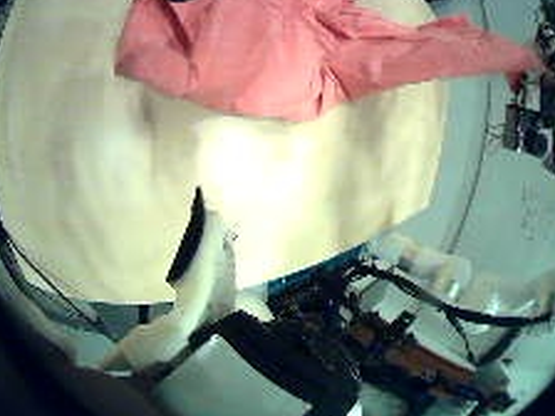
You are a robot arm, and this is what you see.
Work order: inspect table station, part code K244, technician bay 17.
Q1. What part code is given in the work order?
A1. K244

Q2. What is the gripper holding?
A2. nothing

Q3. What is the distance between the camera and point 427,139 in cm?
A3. 46.6 cm.

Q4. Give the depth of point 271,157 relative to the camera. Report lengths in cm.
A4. 24.4 cm.

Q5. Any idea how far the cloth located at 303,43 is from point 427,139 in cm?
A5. 55.2 cm.

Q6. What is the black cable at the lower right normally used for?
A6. carrying power or signals

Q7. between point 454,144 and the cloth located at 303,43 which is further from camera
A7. Point 454,144.

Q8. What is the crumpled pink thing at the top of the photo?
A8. a piece of fabric

